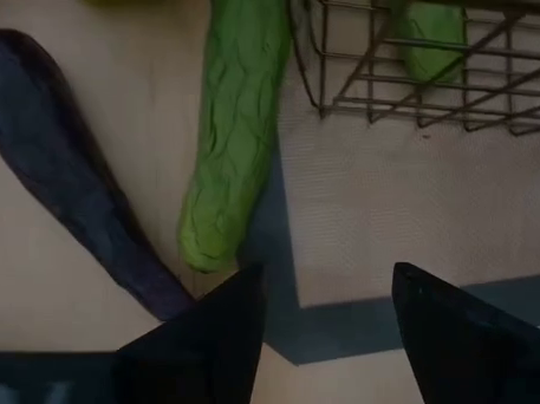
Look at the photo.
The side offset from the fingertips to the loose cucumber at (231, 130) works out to 0.039 m left.
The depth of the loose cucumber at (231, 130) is 0.156 m.
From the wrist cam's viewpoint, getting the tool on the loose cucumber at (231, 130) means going up.
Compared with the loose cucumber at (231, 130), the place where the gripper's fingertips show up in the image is lower.
